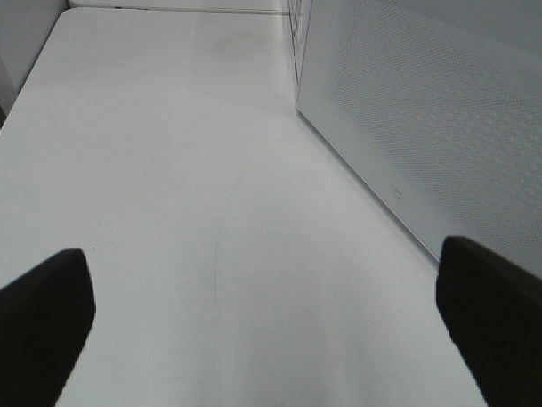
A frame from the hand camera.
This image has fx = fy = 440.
The spot at (199, 139): how much farther than the spot at (356, 14)?
(a) 23 cm
(b) 12 cm
(b)
Which lies at a shorter distance from the camera: the spot at (319, 335) or the spot at (332, 183)?
(a) the spot at (319, 335)
(b) the spot at (332, 183)
(a)
Would you say the spot at (65, 149) lies more than 30 cm from where the camera is?
(a) No
(b) Yes
(b)
